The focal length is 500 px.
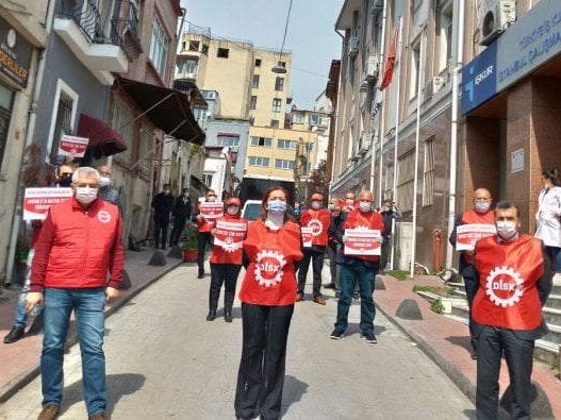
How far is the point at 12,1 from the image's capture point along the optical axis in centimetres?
821

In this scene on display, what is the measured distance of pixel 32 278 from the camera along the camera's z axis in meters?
3.90

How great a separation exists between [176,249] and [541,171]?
33.5 feet

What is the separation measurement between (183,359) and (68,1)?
27.1ft

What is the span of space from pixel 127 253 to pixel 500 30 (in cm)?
1174

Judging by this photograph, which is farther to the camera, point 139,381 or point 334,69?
point 334,69

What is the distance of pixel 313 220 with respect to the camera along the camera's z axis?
968cm

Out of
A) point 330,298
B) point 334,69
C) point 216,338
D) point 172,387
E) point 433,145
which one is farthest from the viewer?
point 334,69

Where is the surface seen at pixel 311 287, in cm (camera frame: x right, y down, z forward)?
(74, 187, 1211)

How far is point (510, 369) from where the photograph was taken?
12.5ft

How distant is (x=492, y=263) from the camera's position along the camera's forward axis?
155 inches

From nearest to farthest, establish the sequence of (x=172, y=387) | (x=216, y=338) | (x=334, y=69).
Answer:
(x=172, y=387)
(x=216, y=338)
(x=334, y=69)

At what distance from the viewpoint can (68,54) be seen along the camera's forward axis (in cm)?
1078

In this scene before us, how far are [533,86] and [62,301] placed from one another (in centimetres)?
906

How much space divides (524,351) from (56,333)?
353 centimetres

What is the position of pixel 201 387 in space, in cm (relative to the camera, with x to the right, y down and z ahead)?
(-75, 168, 478)

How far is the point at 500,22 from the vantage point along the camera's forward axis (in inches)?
411

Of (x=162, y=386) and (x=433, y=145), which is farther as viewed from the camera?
(x=433, y=145)

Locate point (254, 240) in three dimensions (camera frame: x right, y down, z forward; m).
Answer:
(-0.22, 0.26, 4.29)

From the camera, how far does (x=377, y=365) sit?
5852 millimetres

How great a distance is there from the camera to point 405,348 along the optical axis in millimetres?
6706

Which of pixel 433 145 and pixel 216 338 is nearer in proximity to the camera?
pixel 216 338

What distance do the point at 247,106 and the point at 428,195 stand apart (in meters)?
50.9
